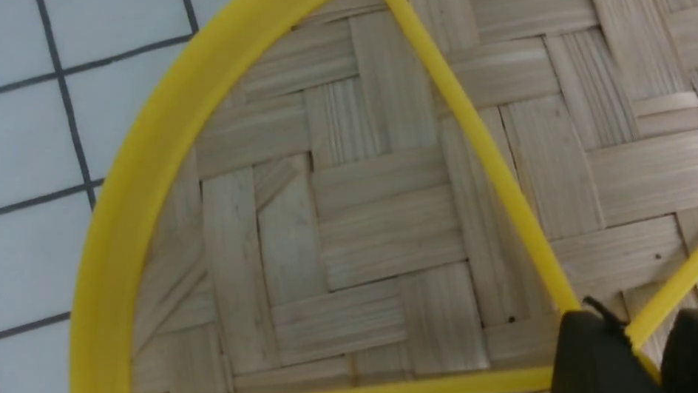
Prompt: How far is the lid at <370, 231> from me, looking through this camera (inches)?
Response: 5.4 in

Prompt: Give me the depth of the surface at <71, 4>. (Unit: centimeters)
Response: 23.5 cm

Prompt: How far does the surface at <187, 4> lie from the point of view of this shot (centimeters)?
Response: 23.4 cm

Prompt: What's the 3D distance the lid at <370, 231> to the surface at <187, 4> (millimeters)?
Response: 136 mm

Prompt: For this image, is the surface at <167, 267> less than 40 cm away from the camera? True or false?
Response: True

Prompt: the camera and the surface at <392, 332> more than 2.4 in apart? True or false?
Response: True

